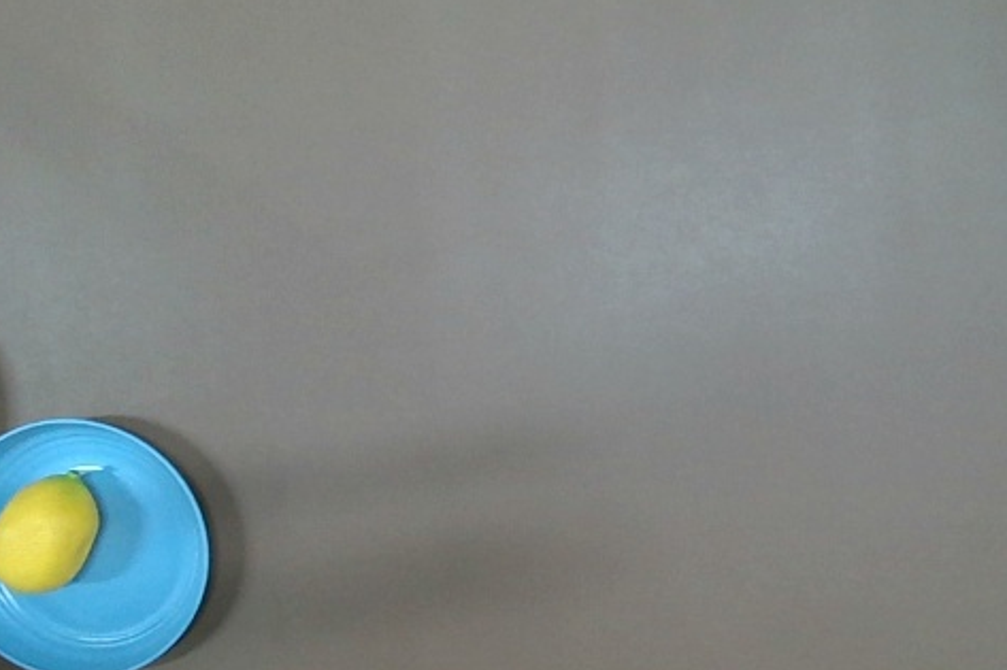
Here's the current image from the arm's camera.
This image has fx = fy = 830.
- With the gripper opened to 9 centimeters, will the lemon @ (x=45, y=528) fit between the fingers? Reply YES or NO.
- YES
